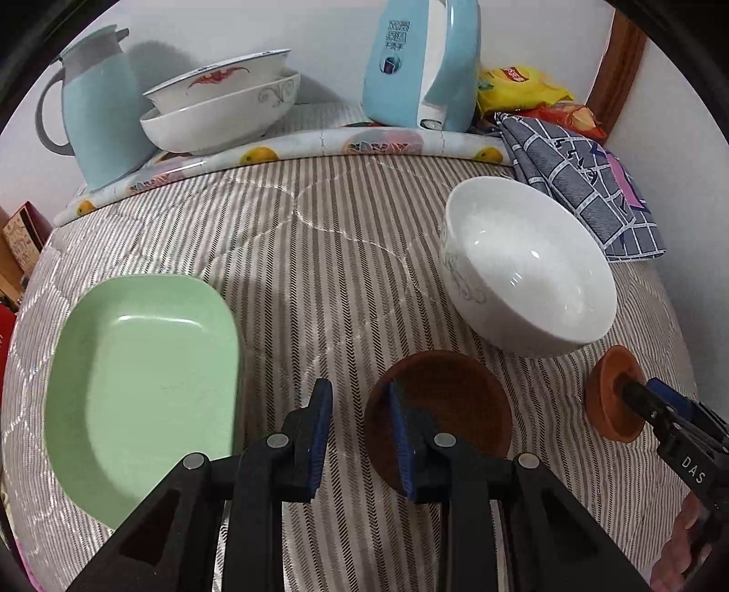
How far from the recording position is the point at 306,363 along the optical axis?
0.503 ft

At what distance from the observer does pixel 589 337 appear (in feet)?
0.347

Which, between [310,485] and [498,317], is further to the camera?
[498,317]

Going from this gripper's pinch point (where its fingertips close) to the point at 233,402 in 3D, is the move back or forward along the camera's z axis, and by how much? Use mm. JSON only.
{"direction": "back", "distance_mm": 27}

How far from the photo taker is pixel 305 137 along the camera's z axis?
228mm

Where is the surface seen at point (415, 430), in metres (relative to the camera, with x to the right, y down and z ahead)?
(0.018, 0.037, 0.084)

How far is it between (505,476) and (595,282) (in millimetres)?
148

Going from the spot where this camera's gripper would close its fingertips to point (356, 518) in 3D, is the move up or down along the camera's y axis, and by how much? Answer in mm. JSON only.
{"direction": "down", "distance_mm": 68}

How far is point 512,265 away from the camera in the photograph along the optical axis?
180 millimetres

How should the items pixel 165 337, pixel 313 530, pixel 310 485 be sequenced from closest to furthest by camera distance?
1. pixel 310 485
2. pixel 313 530
3. pixel 165 337

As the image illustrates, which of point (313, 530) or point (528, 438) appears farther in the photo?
point (528, 438)

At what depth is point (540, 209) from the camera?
0.527ft

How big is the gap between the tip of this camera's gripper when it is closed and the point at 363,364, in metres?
0.026

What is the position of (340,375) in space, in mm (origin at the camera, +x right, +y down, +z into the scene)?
(-11, 33, 152)

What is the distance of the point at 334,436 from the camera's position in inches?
5.39

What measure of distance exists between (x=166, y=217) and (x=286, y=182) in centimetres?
12.0

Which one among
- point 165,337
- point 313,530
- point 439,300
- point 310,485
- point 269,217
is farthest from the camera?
point 269,217

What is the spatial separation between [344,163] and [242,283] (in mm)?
159

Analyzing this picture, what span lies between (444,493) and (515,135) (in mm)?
322

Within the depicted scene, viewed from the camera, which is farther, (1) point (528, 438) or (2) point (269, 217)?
(2) point (269, 217)

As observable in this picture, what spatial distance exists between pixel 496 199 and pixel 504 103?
26.3cm

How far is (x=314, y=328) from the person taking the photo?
0.164m

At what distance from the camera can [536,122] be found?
0.218 m

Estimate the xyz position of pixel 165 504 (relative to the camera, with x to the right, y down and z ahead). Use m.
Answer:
(-0.051, 0.049, 0.047)

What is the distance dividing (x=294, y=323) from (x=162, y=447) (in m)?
0.110

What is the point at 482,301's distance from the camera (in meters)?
0.118

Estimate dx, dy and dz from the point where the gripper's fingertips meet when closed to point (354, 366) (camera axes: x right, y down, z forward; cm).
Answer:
(-0.3, -0.7, 2.4)
